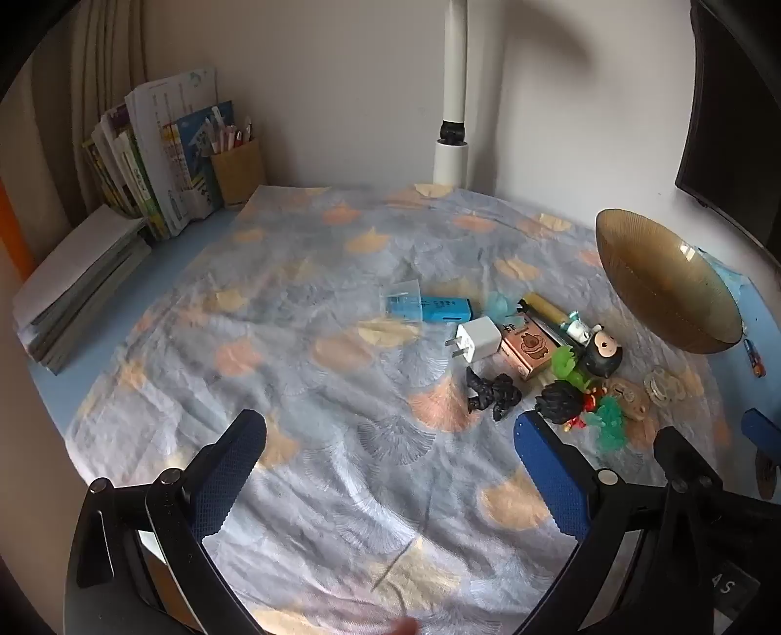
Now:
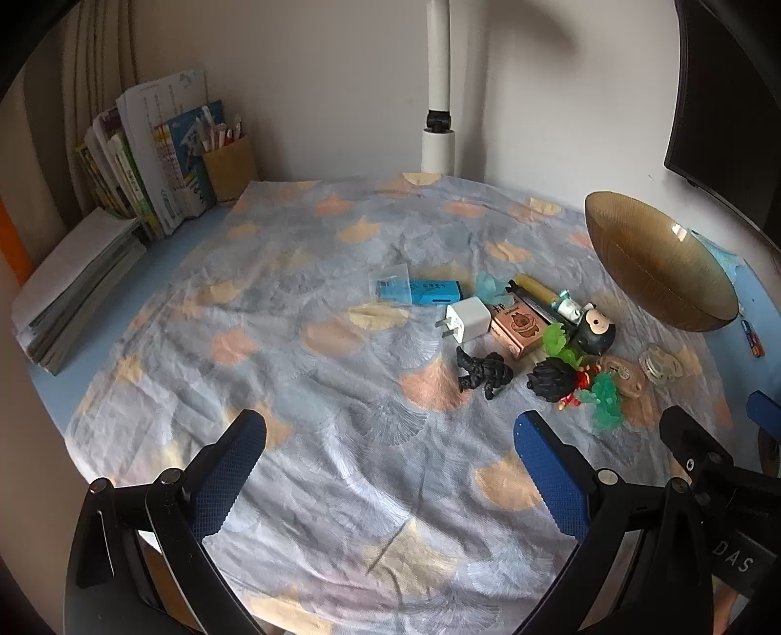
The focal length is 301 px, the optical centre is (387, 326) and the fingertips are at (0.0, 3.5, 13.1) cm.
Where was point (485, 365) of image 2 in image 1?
[494, 387]
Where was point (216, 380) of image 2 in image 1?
[222, 392]
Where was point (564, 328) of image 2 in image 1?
[572, 350]
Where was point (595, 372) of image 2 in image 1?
[601, 394]
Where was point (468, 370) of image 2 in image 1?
[478, 392]
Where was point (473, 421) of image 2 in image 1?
[480, 442]
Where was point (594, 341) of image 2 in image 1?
[601, 363]
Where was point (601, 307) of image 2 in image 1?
[608, 328]
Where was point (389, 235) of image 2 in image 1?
[399, 248]
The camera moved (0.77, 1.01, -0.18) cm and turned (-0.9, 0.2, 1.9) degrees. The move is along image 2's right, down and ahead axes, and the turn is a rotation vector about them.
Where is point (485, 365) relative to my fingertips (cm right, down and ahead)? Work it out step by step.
Same point in image 1: (494, 387)
Lens distortion: too large to triangulate
Estimated depth ≈ 20.5 cm
Right of the camera ≈ 7.0 cm
Down from the camera ≈ 2.8 cm
From the fingertips = (right, down, depth) - fingertips = (7.0, 2.8, 20.5) - (0.0, 3.5, 13.1) = (7.0, -0.7, 7.4) cm
Would closing now pinch that exact spot? no
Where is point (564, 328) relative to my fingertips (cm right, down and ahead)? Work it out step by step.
Same point in image 1: (572, 350)
Lens distortion: too large to triangulate
Estimated depth ≈ 21.5 cm
Right of the camera ≈ 14.4 cm
Down from the camera ≈ 0.1 cm
From the fingertips = (right, down, depth) - fingertips = (14.4, 0.1, 21.5) - (0.0, 3.5, 13.1) = (14.4, -3.4, 8.4) cm
Would closing now pinch that exact spot? no
